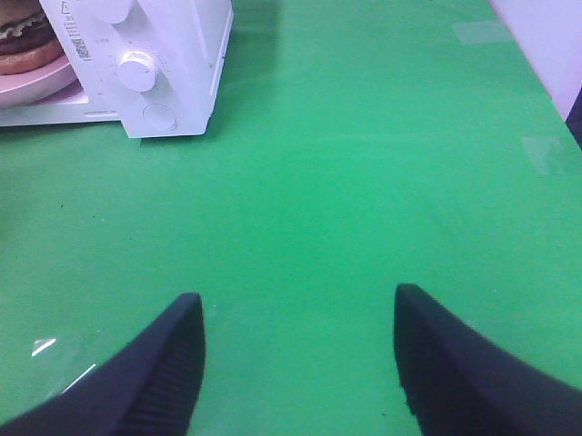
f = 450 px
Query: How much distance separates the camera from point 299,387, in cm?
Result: I'd estimate 35.1cm.
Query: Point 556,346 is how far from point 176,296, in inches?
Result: They're about 12.4in apart.
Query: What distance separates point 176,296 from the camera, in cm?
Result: Maybe 40.8cm.
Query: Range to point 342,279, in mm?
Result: Point 342,279 sits about 409mm away.
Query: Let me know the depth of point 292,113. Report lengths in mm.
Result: 567mm, roughly.
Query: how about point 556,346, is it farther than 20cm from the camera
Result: yes
